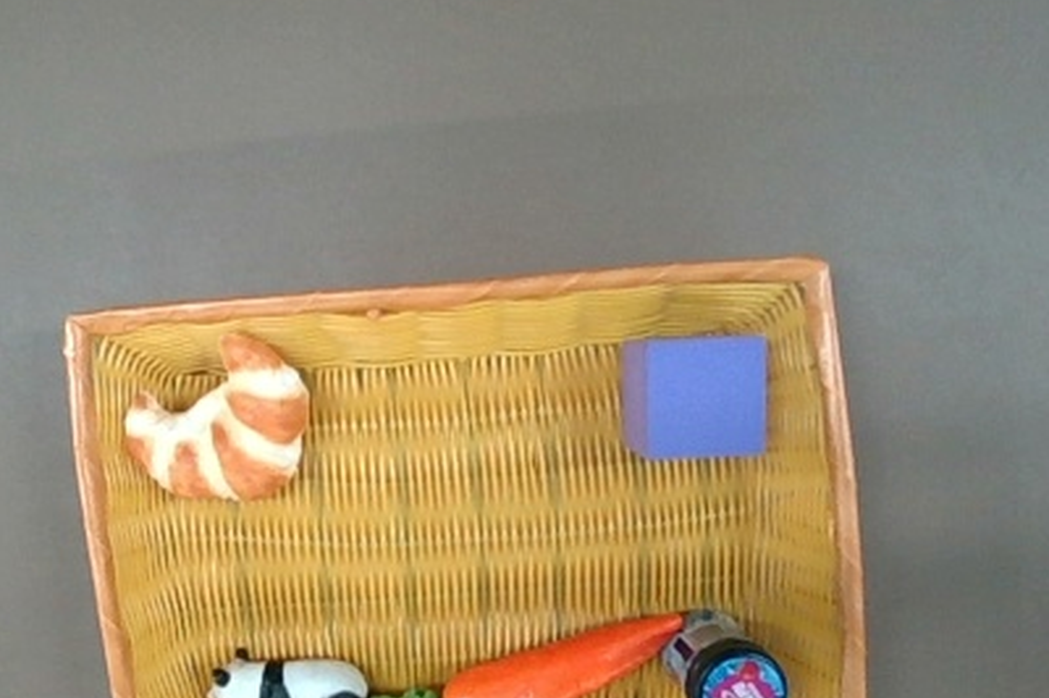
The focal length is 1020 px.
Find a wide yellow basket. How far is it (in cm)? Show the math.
Pixel: (114, 570)
Edges: (94, 584), (857, 522)
Apparent size = sqrt((857 - 94)**2 + (584 - 522)**2) = 766 px
Physical size ~ 39.9 cm
Distance = focal length * physical size / apparent size = 1020 * 39.9 / 766 = 53.1 cm
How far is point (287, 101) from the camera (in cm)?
57.5
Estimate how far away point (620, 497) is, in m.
0.583
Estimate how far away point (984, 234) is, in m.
0.568
